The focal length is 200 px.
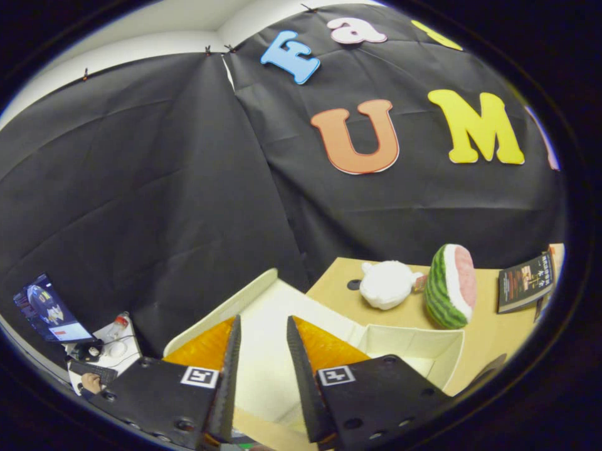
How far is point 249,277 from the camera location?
86.7cm

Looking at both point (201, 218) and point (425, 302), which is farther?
point (201, 218)

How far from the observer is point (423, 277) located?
49.8 cm

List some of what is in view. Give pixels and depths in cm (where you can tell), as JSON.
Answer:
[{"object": "dark book", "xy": [525, 282]}, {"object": "bottle", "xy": [118, 325], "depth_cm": 53.3}, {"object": "watermelon-slice toy", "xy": [451, 285]}, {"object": "tan table", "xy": [490, 341]}, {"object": "white plush toy", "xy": [386, 284], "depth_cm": 49.0}, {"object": "laptop", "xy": [47, 310]}]

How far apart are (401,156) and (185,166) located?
2.714ft

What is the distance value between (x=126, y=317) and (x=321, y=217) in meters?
1.102

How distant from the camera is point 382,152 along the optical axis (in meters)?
0.648

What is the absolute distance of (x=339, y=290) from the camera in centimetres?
65.6

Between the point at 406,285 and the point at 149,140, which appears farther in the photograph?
the point at 149,140

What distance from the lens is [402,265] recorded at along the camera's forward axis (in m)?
0.513

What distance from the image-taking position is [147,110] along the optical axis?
534 mm

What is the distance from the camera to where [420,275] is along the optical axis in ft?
1.643

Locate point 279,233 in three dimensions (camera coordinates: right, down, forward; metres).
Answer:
(-0.095, 0.044, 0.923)

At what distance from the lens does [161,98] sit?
21.87 inches

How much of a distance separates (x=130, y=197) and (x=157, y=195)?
117 mm

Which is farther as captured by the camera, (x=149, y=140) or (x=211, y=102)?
(x=211, y=102)

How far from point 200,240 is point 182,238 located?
0.078m

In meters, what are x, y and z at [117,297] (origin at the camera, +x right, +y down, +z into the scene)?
(-0.795, 0.376, 0.552)
